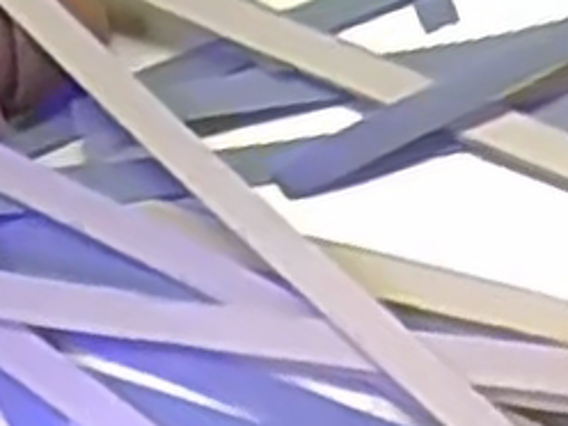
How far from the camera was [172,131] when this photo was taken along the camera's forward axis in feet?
1.011

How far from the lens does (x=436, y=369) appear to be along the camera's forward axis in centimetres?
29.2

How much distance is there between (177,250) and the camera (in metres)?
0.309

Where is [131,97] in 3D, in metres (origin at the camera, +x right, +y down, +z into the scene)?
(-0.030, -0.023, 0.309)

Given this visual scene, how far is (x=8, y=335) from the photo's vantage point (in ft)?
1.003

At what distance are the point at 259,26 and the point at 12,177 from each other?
0.190ft

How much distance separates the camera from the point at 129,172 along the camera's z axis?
314 mm

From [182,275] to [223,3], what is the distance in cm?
5.7

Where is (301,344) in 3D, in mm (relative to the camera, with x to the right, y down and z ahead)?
(3, 26, 304)

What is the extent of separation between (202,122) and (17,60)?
3.8 centimetres

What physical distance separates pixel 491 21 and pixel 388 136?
0.115ft

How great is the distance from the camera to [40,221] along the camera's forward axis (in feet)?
1.022

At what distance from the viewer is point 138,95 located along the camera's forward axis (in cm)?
31.0

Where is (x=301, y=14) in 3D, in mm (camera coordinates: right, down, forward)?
(4, -41, 324)

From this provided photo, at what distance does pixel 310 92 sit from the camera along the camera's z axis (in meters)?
0.318

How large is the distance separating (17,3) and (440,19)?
8.6 centimetres

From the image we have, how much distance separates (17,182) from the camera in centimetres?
31.0
